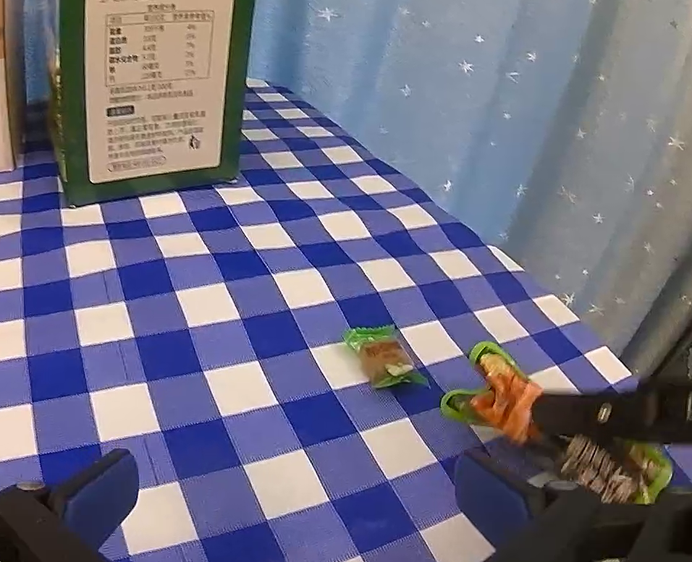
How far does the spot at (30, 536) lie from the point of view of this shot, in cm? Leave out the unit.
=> 6.6
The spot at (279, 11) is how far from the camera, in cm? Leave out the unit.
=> 63.5
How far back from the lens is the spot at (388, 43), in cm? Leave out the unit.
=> 68.7
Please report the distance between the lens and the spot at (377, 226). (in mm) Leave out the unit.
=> 381
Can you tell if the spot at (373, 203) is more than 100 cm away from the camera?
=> no
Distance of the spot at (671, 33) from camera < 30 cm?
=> no
